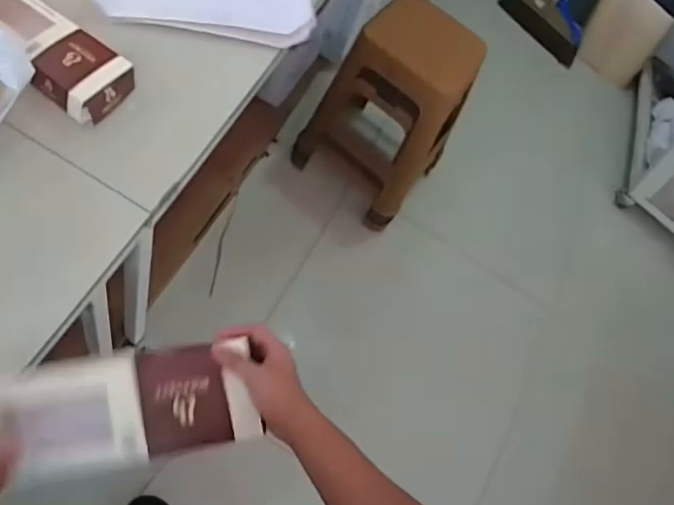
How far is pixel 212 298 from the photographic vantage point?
5.437ft

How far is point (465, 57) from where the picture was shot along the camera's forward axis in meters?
1.58

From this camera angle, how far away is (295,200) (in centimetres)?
189.2

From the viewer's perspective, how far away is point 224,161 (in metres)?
1.83

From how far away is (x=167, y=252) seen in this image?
1705 millimetres

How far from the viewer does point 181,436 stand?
565mm

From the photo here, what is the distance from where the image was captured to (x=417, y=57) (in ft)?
4.80

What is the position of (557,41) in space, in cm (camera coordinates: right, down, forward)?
(106.6, -86.8, 253.6)

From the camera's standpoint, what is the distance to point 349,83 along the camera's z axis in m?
1.62

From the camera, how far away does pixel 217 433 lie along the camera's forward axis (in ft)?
1.90

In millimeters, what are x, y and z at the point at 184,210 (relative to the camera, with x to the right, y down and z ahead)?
(-447, -124, 1748)

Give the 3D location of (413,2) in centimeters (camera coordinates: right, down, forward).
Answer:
(23.5, -62.2, 149.8)
